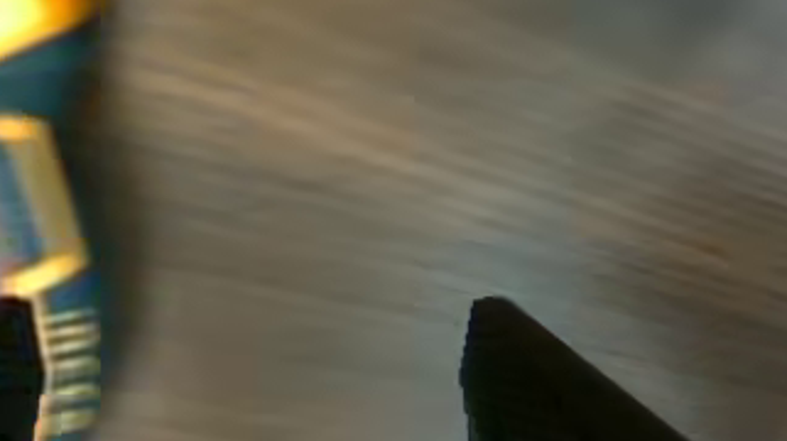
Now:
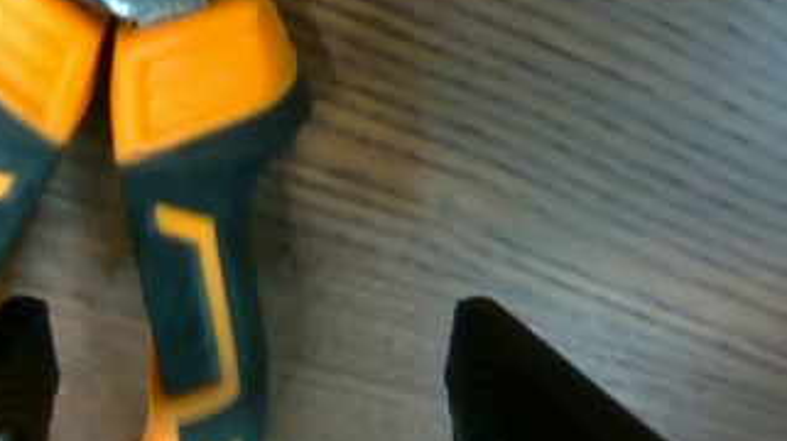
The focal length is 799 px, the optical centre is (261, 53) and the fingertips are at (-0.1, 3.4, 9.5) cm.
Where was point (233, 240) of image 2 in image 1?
[65, 137]
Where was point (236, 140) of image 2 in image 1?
[49, 55]
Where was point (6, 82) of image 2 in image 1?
out of view
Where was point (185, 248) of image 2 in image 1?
[20, 144]
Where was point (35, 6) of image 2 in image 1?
out of view
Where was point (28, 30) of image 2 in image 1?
out of view
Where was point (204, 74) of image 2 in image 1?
[16, 5]
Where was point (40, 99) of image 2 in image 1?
out of view
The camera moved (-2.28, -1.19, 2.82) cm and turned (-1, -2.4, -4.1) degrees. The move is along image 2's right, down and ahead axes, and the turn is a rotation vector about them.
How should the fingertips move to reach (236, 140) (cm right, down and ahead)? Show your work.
In image 1: (49, 55)
Lens distortion: small
Corrected for the turn = (49, 55) rotated by (1, 2.4, 4.1) degrees = (85, 27)
Disparity in x = 85 - 236 = -151 px
Pixels from centre = 85 - 261 = -176 px
Depth = (focal length × move right - pixels from centre × move ahead) / disparity = (799 × (-2.28) - (-176) × 2.82) / (-151) = (-1821.72 - (-496.32)) / (-151) = -1325.4 / (-151) = 8.8 cm
Right of the camera = (x - centre x) × depth / focal length = (236 - 261) × 8.8 / 799 = -0.3 cm
Down from the camera = (y - centre y) × depth / focal length = (140 - 53) × 8.8 / 799 = 1.0 cm
Offset = (right, down, depth) - fingertips = (-0.3, 1.0, 8.8) - (-0.1, 3.4, 9.5) = (-0.2, -2.4, -0.7) cm
If I closed now, would that point be between the fingertips? no
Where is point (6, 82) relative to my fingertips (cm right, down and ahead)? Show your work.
In image 1: out of view, so can't triangulate
Estimated depth ≈ 7.7 cm
Right of the camera = (x - centre x) × depth / focal length = (6 - 261) × 7.7 / 799 = -2.5 cm
Down from the camera = (y - centre y) × depth / focal length = (82 - 53) × 7.7 / 799 = 0.3 cm
Offset = (right, down, depth) - fingertips = (-2.5, 0.3, 7.7) - (-0.1, 3.4, 9.5) = (-2.4, -3.1, -1.8) cm
If I closed now, would that point be between the fingertips? no
